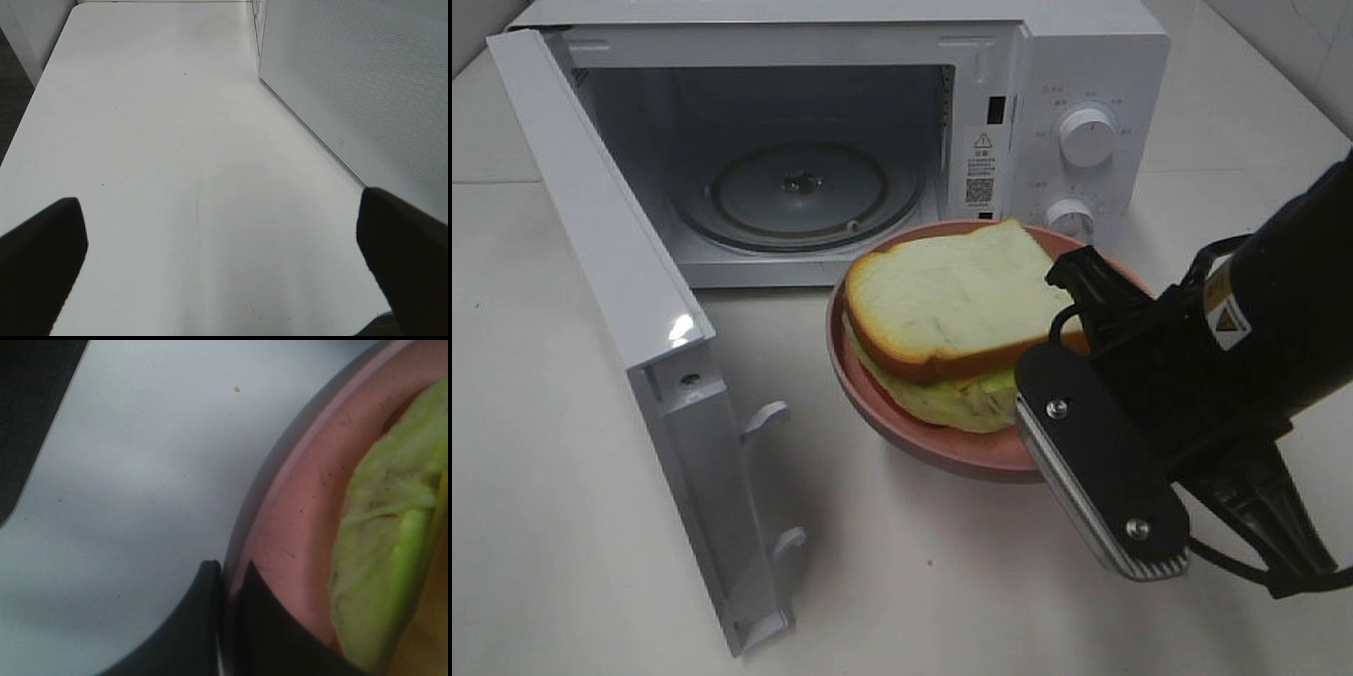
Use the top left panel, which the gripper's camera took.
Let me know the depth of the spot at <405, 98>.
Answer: About 318 millimetres.
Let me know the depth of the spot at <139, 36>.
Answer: About 634 millimetres.
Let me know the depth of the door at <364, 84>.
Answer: About 357 millimetres.
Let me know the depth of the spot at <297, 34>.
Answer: About 426 millimetres.
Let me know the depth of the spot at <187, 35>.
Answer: About 636 millimetres.
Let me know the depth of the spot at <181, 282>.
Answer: About 359 millimetres.
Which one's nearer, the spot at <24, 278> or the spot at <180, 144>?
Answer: The spot at <24, 278>.
